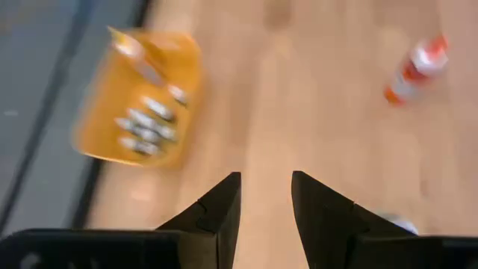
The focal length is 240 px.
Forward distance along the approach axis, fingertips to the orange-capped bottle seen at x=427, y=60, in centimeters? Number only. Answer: 18.7
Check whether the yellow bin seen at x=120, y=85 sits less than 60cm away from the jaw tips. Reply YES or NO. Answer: YES
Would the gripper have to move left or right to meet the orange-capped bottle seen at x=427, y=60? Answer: right
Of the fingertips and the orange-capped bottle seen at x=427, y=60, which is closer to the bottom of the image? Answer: the fingertips
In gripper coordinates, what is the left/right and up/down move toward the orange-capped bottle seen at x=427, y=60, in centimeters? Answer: 19.9 right, 4.4 up
